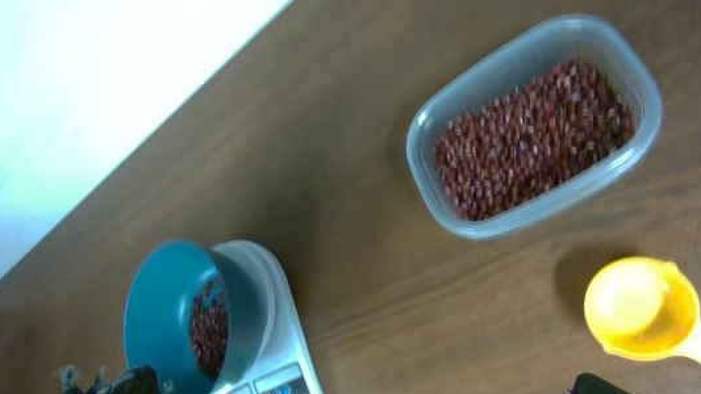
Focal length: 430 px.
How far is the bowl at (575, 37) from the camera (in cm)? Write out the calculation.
Actual size ~ 12.3 cm
Opposite edges: (486, 57), (577, 202)
Apparent size = sqrt((577 - 486)**2 + (202 - 57)**2) = 171 px
Depth = focal length * actual size / apparent size = 430 * 12.3 / 171 = 30.9 cm
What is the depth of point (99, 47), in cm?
51.6
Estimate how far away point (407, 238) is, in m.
0.41
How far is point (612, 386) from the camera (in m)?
0.08
